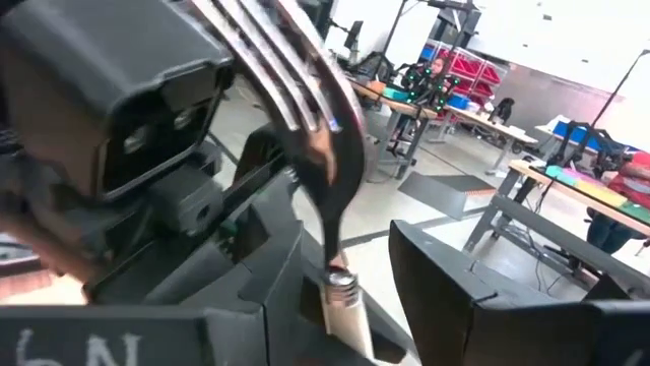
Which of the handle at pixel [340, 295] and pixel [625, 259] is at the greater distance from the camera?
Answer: pixel [625, 259]
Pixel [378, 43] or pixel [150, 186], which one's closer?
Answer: pixel [150, 186]
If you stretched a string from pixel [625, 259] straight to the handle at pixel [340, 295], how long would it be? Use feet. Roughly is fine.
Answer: 11
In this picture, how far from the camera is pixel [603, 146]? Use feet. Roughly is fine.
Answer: 9
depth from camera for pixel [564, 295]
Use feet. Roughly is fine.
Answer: 8
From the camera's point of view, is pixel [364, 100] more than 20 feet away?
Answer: No.
